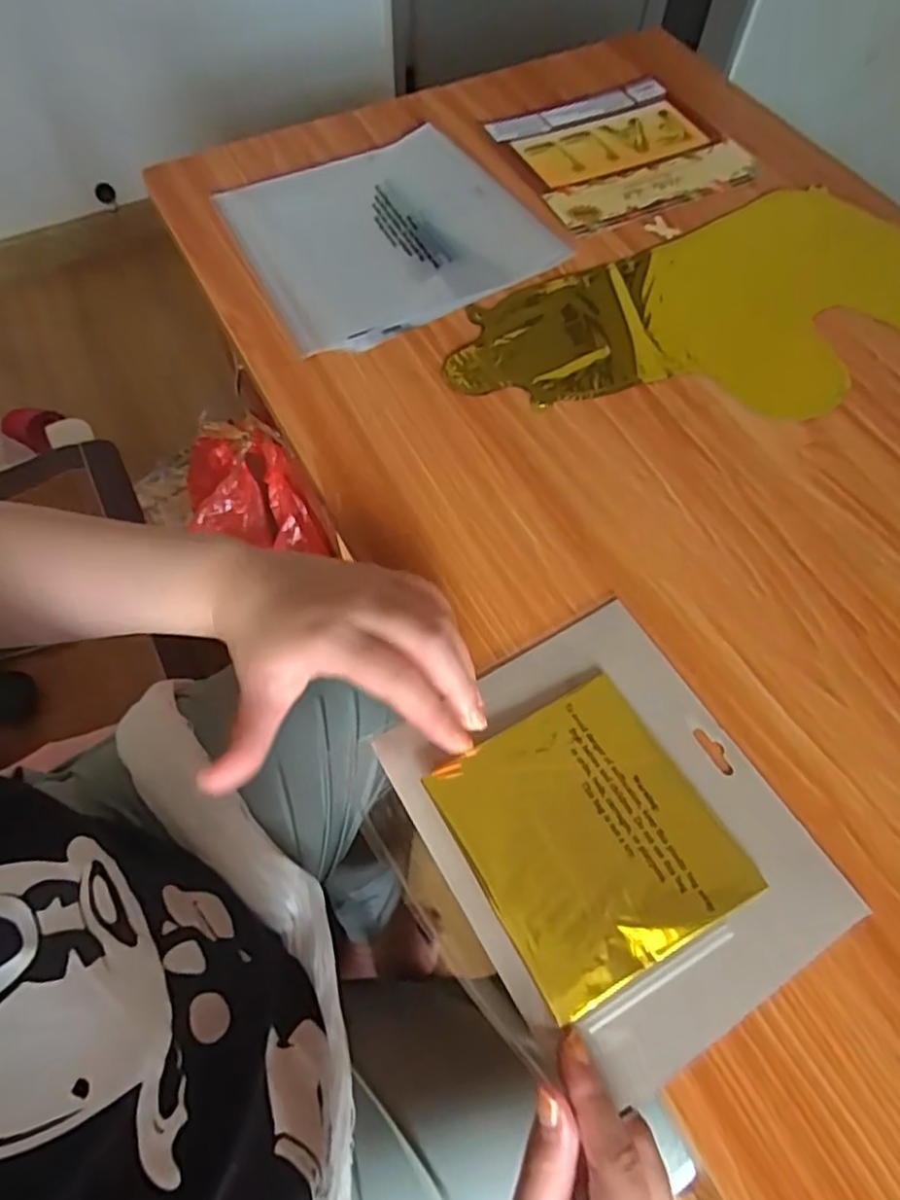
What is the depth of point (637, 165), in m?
0.579
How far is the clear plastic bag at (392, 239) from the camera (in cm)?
52.3
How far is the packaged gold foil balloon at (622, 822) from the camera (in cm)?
32.5
